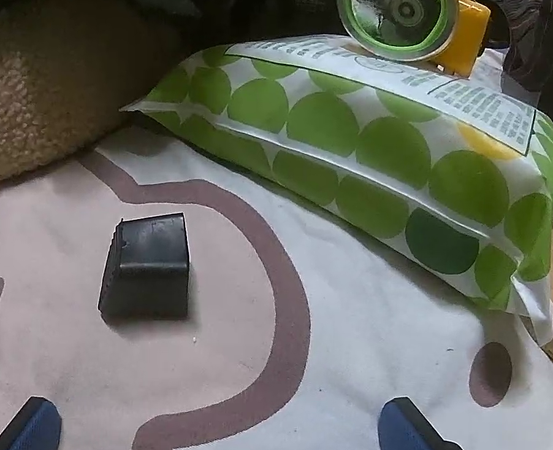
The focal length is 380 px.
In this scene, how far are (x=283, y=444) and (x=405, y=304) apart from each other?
63mm

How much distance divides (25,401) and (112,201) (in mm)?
89

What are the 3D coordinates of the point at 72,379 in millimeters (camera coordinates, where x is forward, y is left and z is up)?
(95, 61, -45)

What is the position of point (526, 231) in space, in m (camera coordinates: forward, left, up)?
(0.099, -0.078, 0.002)

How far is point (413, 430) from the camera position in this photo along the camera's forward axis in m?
0.080

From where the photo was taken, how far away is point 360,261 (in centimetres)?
13.4

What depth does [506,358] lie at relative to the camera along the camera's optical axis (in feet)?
0.364

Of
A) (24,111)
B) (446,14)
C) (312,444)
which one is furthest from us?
(24,111)

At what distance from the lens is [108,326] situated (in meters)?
0.109

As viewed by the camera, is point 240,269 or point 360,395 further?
point 240,269

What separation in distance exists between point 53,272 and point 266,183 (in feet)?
0.301

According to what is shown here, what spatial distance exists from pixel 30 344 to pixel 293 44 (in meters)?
0.158

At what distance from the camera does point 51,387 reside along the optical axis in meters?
0.092

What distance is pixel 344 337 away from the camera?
113mm

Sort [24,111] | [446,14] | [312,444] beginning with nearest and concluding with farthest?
[312,444]
[446,14]
[24,111]

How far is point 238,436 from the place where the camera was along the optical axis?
89 millimetres

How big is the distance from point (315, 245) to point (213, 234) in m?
0.038

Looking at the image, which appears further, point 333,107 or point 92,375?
point 333,107

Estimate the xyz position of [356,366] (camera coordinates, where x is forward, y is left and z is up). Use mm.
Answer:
(107, -25, -41)

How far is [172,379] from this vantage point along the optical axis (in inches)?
3.89

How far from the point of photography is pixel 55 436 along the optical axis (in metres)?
0.079

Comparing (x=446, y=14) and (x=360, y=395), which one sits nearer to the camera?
(x=360, y=395)

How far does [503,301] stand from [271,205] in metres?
0.094
